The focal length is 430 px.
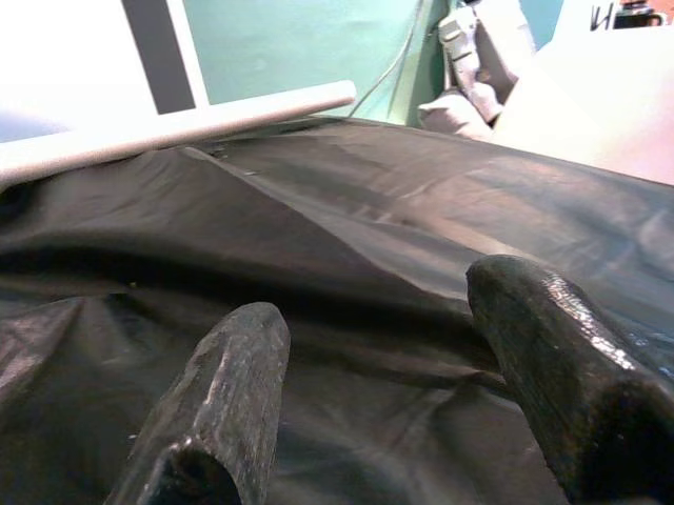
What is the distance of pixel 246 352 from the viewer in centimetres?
7.5

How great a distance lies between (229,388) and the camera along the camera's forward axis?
0.07 meters

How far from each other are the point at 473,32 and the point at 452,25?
0.05 m

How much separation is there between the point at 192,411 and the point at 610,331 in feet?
0.20

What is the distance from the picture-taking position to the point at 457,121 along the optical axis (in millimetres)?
987

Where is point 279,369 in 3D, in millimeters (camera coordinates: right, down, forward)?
(-12, 25, 87)

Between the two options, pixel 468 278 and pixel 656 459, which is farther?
pixel 468 278

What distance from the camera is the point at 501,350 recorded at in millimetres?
87

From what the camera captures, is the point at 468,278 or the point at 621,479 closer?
the point at 621,479

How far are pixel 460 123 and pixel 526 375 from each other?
39.19 inches

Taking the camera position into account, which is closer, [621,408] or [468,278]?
[621,408]

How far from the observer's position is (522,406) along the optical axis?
0.08 m

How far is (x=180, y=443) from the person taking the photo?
5.6cm

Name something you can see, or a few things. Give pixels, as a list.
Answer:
- white rail (167, 125)
- teal wall (304, 47)

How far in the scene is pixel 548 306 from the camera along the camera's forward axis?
7.0 centimetres

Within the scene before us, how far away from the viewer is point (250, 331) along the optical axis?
0.08 meters

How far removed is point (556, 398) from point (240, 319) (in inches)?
2.26

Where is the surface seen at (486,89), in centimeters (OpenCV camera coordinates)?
(35.6, -37.6, 101.3)
